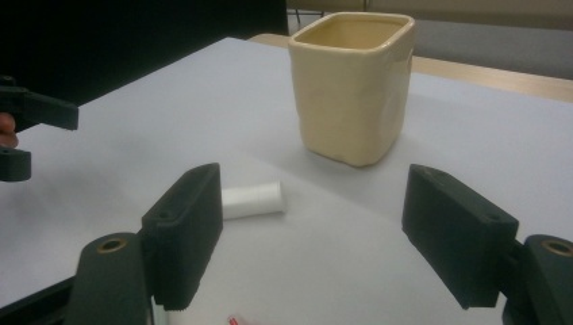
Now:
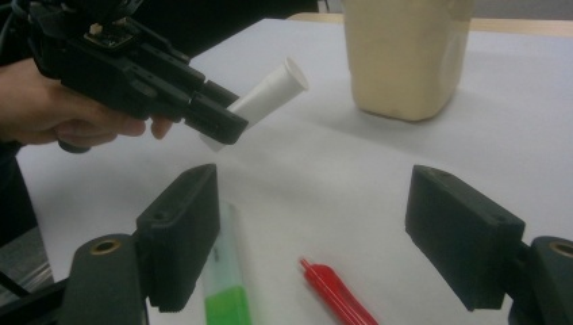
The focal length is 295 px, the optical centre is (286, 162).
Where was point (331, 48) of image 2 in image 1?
[287, 77]
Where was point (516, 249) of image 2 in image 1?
on the gripper
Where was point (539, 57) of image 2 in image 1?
[473, 106]
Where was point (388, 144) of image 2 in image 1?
[333, 189]
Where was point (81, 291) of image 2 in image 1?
on the gripper
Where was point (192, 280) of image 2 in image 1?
on the gripper
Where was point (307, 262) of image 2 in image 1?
[241, 324]
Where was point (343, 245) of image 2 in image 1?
[280, 303]
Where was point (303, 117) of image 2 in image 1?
[252, 153]
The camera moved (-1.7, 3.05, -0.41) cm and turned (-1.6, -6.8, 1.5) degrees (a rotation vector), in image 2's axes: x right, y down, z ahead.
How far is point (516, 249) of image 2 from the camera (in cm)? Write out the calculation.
Same point in image 1: it moves with the camera, so can't triangulate
Depth ≈ 6.5 cm
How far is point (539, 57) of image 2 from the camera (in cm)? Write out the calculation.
Same point in image 1: (473, 106)
Lens distortion: small
With the camera's turn undone = (473, 106) rotated by (1.6, 6.8, -1.5) degrees = (526, 86)
Parallax in y = 86 - 57 = 29 px
Pixels from centre = 86 - 162 = -76 px
Depth = (focal length * move down - pixels from centre * move ahead) / parallax = (295 * 3.05 - (-76) * (-0.41)) / 29 = (899.75 - 31.16) / 29 = 868.59 / 29 = 30.0 cm
